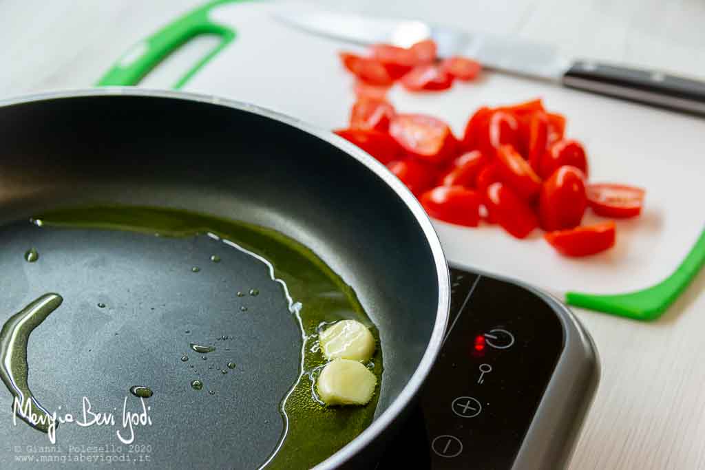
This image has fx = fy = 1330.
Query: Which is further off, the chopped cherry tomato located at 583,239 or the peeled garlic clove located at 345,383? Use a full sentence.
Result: Of the chopped cherry tomato located at 583,239 and the peeled garlic clove located at 345,383, the camera is farther from the chopped cherry tomato.
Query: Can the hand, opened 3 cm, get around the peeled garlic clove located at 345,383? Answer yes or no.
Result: Yes.
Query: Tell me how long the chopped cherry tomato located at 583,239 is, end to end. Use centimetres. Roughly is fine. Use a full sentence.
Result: Judging from the image, the chopped cherry tomato located at 583,239 is about 3 cm long.
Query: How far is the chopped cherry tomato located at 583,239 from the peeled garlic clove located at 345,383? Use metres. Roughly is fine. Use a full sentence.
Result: Measured point to point, the chopped cherry tomato located at 583,239 and the peeled garlic clove located at 345,383 are 0.16 m apart.
